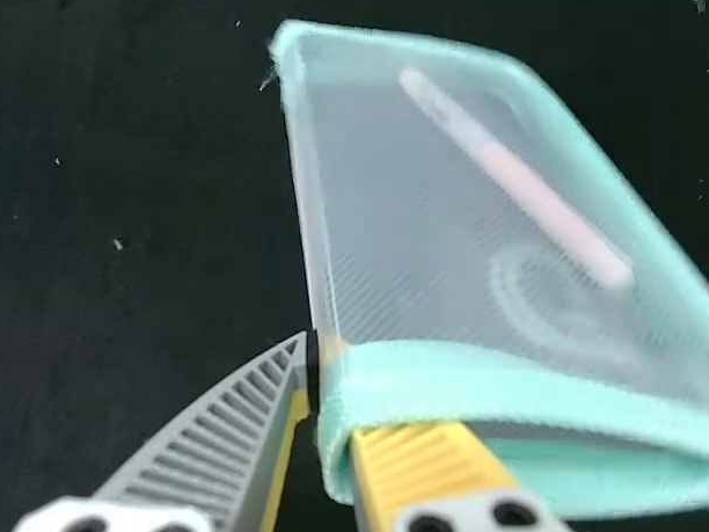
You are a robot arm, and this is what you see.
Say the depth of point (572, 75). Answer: 28.6 centimeters
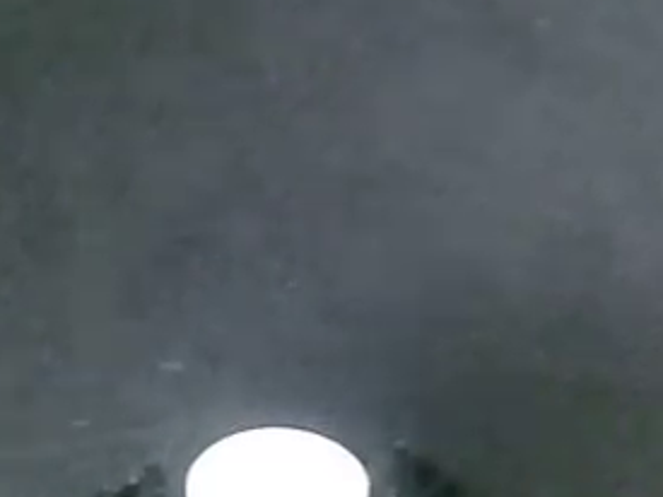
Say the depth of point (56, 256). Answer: 12.9 centimeters
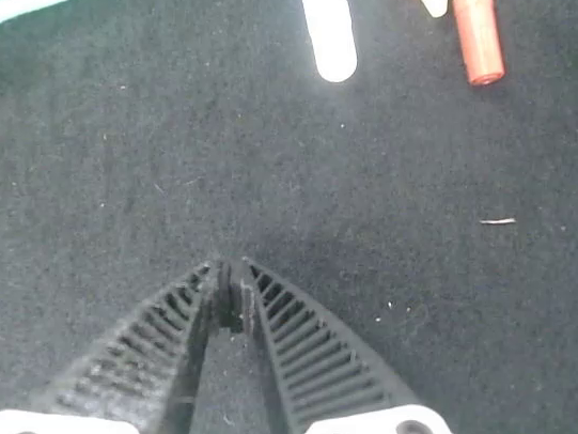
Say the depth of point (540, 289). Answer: 13.9 centimeters
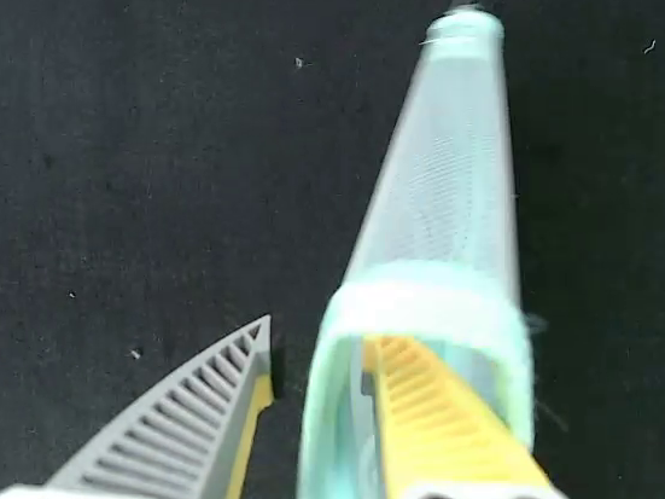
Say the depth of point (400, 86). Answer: 30.1 centimeters
